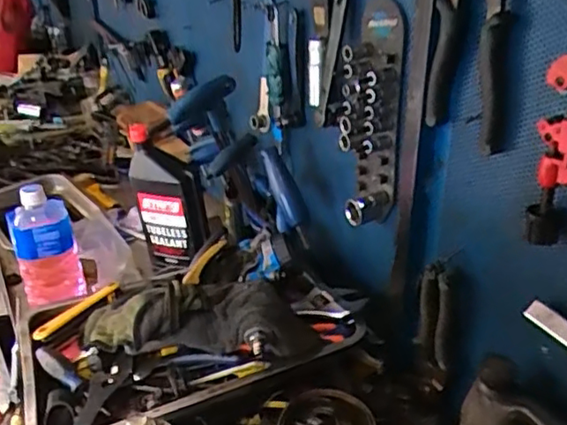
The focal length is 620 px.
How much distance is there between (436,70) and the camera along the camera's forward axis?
1.891ft

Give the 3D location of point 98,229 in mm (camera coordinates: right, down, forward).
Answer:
(-301, 28, 1014)

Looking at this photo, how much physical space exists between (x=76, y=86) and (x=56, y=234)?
3.147ft

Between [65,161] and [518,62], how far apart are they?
115.6 cm

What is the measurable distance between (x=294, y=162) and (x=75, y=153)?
2.541 ft

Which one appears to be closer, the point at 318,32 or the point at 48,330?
the point at 318,32

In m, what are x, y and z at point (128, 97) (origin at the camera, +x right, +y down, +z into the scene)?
(-0.415, -0.308, 1.673)

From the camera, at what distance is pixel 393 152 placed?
69.3 centimetres

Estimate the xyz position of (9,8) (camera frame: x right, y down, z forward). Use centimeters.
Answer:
(-91.1, -67.8, 209.3)

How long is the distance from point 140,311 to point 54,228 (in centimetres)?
23.5

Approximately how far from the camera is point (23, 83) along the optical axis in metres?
1.733

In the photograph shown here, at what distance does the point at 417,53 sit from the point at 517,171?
150 mm

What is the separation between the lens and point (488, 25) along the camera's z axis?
0.496 metres

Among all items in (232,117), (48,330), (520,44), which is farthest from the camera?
(232,117)

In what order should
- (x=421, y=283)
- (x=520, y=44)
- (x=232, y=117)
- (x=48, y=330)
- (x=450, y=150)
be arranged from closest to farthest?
(x=520, y=44)
(x=450, y=150)
(x=421, y=283)
(x=48, y=330)
(x=232, y=117)

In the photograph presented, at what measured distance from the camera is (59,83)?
1.776 m

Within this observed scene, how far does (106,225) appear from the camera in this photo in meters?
1.039

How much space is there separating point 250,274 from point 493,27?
433mm

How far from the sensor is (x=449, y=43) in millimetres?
559

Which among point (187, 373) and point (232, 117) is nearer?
point (187, 373)

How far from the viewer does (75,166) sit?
1416mm

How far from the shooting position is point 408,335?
71.5 centimetres
